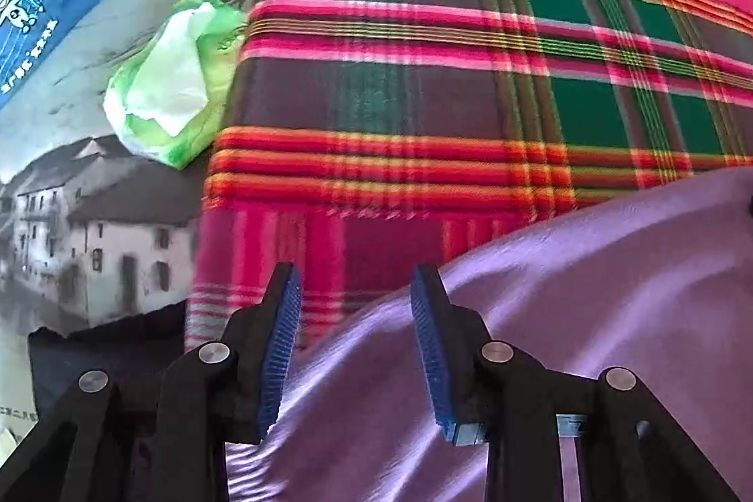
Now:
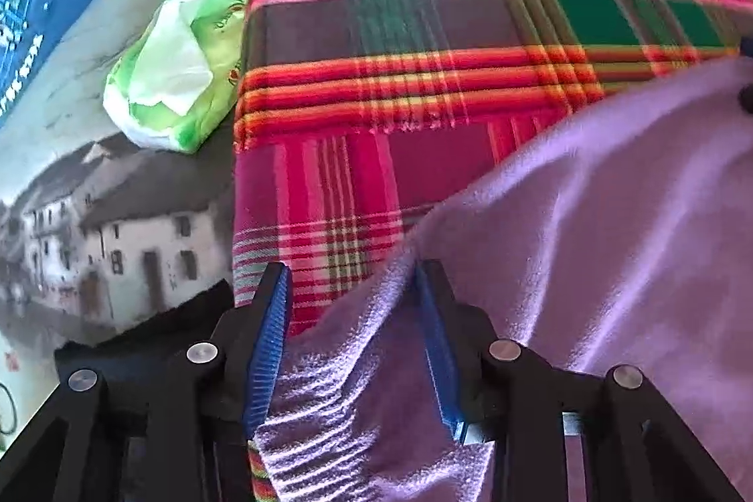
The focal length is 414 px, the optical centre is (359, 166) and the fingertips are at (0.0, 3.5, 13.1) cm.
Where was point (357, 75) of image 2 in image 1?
[327, 150]
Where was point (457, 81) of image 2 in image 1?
[425, 171]
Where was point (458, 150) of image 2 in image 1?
[409, 245]
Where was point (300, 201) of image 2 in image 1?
[253, 268]
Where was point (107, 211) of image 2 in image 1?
[95, 209]
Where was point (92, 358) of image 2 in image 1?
[72, 347]
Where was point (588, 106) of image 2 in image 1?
[555, 214]
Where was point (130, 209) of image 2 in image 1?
[116, 212]
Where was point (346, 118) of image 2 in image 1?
[308, 195]
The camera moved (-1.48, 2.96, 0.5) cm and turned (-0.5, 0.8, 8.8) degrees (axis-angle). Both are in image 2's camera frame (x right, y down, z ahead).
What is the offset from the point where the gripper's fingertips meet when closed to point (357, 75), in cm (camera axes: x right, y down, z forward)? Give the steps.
Same point in image 1: (327, 150)
Lens distortion: small
With the camera's turn undone = (327, 150) rotated by (0.5, -0.8, -8.8) degrees = (319, 152)
Shift in y = 152 − 75 = 77 px
Pixels from centre = 152 − 166 = -14 px
Depth = (focal length × move down − pixels from centre × move ahead) / shift = (414 × 2.96 − (-14) × 0.5) / 77 = (1225.44 − (-7)) / 77 = 1232.44 / 77 = 16.0 cm
Right of the camera = (x − centre x) × depth / focal length = (357 − 359) × 16.0 / 414 = -0.1 cm
Down from the camera = (y − centre y) × depth / focal length = (75 − 166) × 16.0 / 414 = -3.5 cm
From the fingertips = (right, down, depth) − fingertips = (-0.1, -3.5, 16.0) − (0.0, 3.5, 13.1) = (-0.1, -7.0, 2.9) cm
Between the fingers? no
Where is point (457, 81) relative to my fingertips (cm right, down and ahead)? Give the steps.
Same point in image 1: (425, 171)
Lens distortion: small
With the camera's turn undone = (425, 171) rotated by (0.5, -0.8, -8.8) degrees = (419, 158)
Shift in y = 158 − 81 = 77 px
Pixels from centre = 158 − 166 = -8 px
Depth = (focal length × move down − pixels from centre × move ahead) / shift = (414 × 2.96 − (-8) × 0.5) / 77 = (1225.44 − (-4)) / 77 = 1229.44 / 77 = 16.0 cm
Right of the camera ≈ 3.9 cm
Down from the camera ≈ -3.4 cm
From the fingertips = (right, down, depth) − fingertips = (3.9, -3.4, 16.0) − (0.0, 3.5, 13.1) = (3.9, -6.9, 2.9) cm
Between the fingers? no
